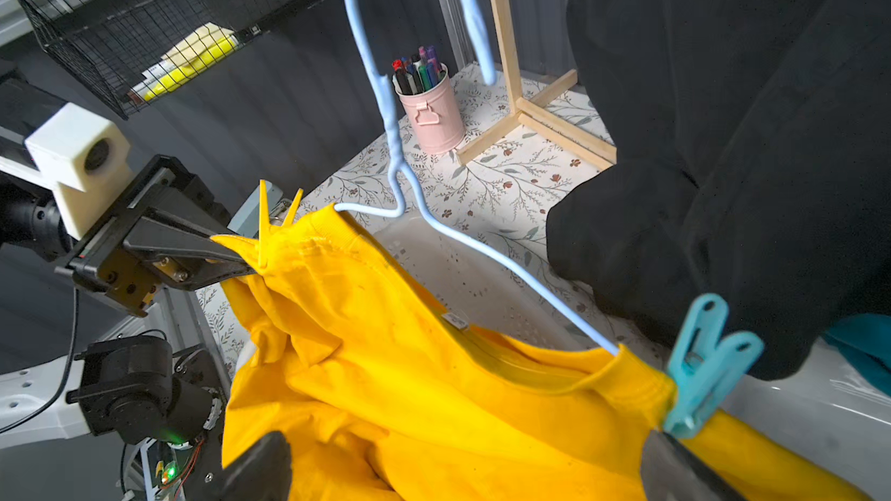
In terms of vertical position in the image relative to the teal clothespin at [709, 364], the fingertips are further down.
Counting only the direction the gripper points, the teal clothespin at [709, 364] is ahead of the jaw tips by 3.3 centimeters.
